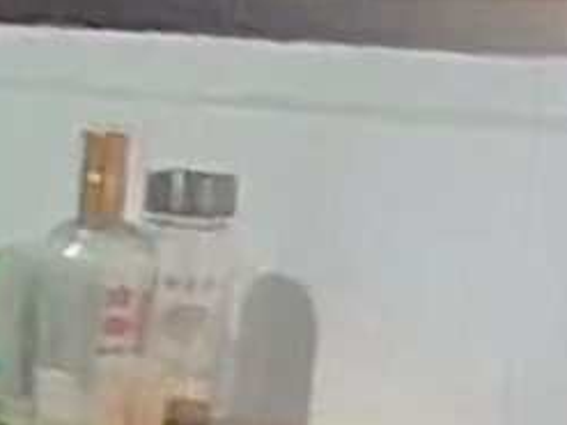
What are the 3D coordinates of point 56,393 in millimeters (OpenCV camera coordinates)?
(-150, 120, 1154)

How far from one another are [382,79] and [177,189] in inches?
6.28

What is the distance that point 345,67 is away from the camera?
3.983 feet

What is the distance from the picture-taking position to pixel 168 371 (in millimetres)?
1179

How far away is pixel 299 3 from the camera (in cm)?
132.5

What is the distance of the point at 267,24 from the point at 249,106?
89 mm

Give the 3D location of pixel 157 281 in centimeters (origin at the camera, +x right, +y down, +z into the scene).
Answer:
(-8.5, 4.6, 117.4)

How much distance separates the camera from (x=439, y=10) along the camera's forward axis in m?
1.264

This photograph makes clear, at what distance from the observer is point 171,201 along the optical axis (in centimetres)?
116.2

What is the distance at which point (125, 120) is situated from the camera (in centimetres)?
142.8

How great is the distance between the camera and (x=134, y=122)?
140.1 centimetres

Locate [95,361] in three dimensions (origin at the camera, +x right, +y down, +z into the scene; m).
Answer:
(-0.124, 0.098, 1.148)

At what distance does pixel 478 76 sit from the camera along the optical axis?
3.757ft

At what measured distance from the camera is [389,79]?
46.77 inches
